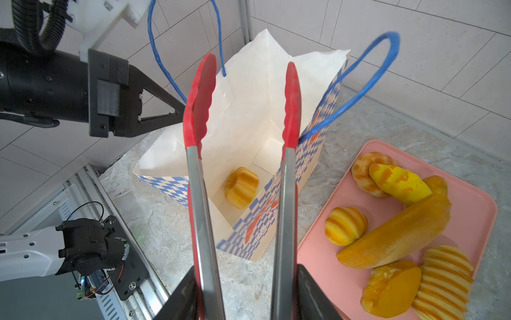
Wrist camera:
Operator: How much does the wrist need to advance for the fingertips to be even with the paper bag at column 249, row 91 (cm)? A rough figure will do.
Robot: Roughly 28 cm ahead of the tips.
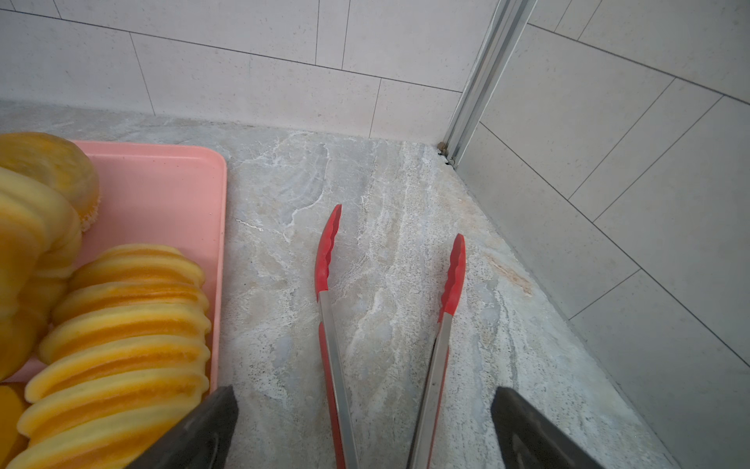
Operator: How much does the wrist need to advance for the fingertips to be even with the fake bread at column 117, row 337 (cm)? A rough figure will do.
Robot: Roughly 3 cm ahead of the tips.
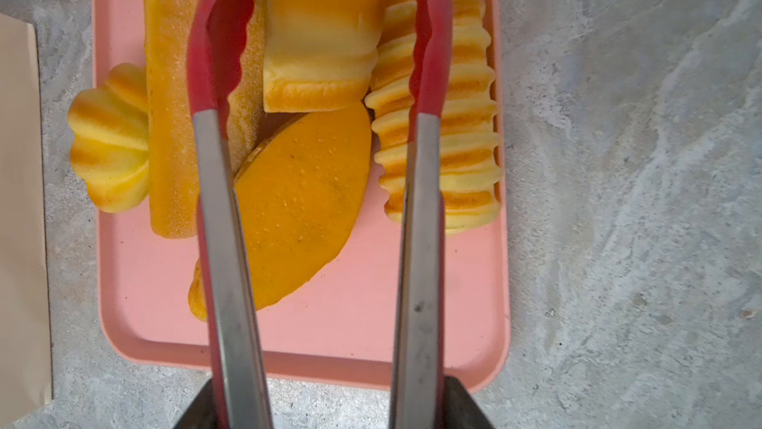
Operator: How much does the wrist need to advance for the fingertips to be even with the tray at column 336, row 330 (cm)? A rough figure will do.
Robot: Roughly 12 cm ahead of the tips.
